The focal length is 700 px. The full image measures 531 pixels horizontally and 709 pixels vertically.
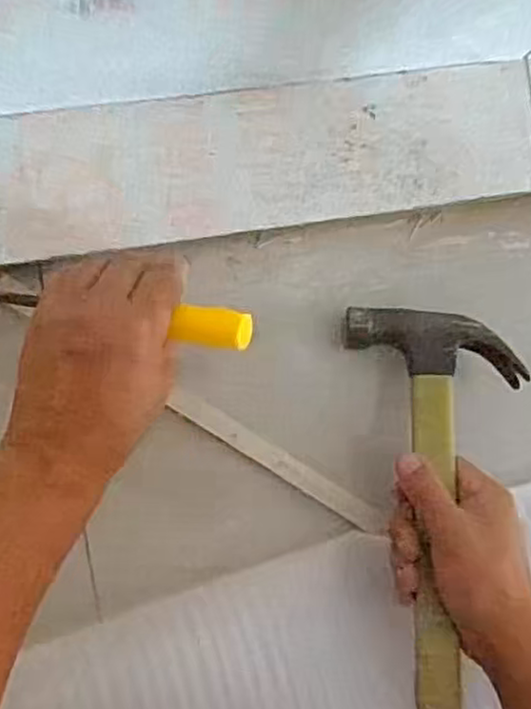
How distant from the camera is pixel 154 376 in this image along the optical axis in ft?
1.246

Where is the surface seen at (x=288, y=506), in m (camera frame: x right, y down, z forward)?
(0.017, 0.109, 0.501)

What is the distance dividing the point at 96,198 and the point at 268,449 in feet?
0.688

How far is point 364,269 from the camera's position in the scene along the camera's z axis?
0.518 m

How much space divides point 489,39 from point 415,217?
12.9 centimetres

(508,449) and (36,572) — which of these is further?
(508,449)

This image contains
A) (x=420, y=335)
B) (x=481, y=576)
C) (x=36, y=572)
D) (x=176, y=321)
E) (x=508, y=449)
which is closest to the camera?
(x=36, y=572)

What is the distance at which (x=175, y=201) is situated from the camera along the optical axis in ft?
1.537

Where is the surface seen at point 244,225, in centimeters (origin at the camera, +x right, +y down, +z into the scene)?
(-1.5, -8.7, 47.4)

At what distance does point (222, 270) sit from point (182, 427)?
0.379 feet

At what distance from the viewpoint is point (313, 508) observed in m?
0.500

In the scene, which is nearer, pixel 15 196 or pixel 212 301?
pixel 15 196

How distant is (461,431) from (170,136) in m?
0.312

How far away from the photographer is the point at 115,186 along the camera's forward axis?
0.463 m

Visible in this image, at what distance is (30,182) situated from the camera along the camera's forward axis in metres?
0.453

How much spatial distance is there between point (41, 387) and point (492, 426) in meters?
0.346

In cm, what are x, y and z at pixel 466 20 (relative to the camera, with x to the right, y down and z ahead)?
(13.8, -23.0, 49.1)

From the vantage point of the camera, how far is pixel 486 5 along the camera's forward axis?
49.0 centimetres

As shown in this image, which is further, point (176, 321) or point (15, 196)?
point (15, 196)

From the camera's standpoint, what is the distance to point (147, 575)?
0.491m

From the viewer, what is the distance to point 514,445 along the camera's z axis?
1.793 feet

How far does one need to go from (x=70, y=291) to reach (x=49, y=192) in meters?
0.108

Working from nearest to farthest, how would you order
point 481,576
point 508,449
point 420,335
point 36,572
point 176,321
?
point 36,572
point 176,321
point 481,576
point 420,335
point 508,449
